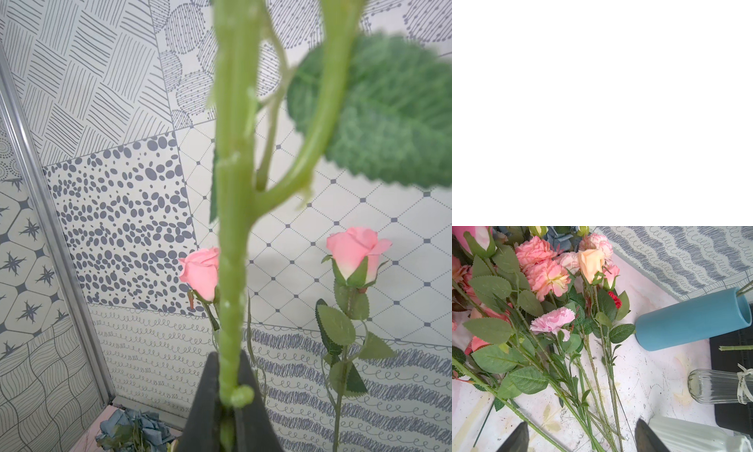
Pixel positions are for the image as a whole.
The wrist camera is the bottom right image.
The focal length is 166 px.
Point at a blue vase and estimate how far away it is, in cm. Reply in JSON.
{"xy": [691, 320], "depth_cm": 33.5}
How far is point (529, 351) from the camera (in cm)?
26.4
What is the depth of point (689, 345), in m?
0.59
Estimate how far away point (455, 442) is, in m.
0.23
